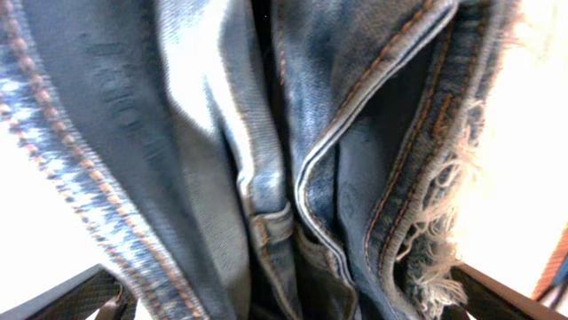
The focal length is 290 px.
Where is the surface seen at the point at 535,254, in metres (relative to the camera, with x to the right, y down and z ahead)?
(0.266, 0.099, 0.302)

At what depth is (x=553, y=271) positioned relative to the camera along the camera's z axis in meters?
0.325

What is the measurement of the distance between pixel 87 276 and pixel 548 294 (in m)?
0.471

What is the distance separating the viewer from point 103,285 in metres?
0.075

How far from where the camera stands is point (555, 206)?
0.277 m

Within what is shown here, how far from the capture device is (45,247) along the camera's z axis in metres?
0.173

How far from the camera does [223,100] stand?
0.290 feet

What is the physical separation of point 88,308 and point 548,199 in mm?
359

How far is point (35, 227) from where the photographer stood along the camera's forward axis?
0.167 metres

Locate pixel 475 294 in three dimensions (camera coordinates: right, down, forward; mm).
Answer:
(47, 33, 70)

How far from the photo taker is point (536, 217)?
277mm

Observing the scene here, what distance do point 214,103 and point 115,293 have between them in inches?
2.42

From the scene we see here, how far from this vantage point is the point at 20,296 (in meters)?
0.183

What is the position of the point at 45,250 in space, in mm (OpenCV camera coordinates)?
(-146, 54, 174)

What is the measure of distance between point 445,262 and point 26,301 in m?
0.102

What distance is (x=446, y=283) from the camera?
7.9 cm
